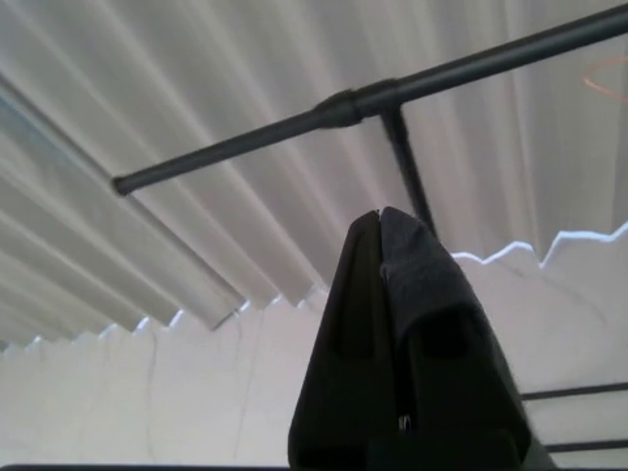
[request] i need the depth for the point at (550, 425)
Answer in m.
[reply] 1.112
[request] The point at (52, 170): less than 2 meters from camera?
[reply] yes
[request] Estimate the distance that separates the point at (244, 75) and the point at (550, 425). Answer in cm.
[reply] 122.2
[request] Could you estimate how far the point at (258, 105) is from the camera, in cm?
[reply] 110.2
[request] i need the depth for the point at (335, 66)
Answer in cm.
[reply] 100.1
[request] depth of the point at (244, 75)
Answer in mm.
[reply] 1038
